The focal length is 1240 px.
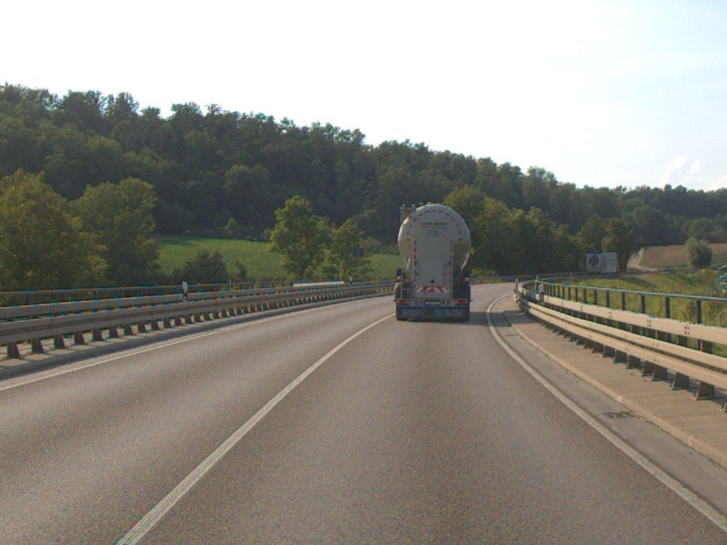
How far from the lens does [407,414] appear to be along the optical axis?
12138mm

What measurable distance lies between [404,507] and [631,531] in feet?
4.56

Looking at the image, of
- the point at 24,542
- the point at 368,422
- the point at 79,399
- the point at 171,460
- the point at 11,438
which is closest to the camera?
the point at 24,542

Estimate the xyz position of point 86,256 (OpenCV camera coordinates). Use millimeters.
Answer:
(-17267, -936, 77797)

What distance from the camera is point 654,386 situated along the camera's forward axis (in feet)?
46.1

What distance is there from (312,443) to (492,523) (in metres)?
3.42

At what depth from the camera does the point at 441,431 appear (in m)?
11.0

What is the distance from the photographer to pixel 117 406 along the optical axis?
1270 cm

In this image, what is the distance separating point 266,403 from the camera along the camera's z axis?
1310 cm

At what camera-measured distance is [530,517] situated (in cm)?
720

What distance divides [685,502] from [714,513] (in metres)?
0.45

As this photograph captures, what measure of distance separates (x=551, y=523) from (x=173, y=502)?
2.26m

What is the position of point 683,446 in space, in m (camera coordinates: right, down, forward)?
(2.62, 1.36, 10.03)

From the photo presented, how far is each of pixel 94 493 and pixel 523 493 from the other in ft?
8.88

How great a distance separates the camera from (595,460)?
367 inches

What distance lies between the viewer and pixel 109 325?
27.7 meters

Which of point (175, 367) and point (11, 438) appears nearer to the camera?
point (11, 438)

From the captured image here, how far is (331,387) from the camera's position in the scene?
1498cm

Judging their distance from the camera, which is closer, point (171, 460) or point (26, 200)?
point (171, 460)

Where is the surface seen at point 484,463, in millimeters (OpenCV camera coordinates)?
(903, 1353, 9173)

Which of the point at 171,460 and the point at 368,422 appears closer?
the point at 171,460

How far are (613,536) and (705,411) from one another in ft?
17.4

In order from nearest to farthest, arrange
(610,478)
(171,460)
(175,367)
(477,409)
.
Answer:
(610,478), (171,460), (477,409), (175,367)
